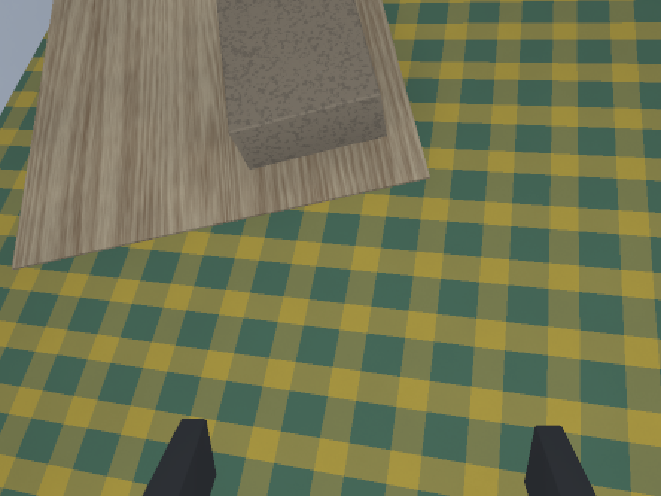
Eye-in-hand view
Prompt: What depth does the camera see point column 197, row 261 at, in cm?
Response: ~27 cm

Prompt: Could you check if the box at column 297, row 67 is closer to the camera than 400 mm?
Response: yes

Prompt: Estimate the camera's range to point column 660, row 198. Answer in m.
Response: ~0.24 m

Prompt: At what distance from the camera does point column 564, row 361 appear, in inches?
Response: ~9 in

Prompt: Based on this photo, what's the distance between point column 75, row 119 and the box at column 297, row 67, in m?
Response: ~0.15 m

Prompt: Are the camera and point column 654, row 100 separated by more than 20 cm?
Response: yes

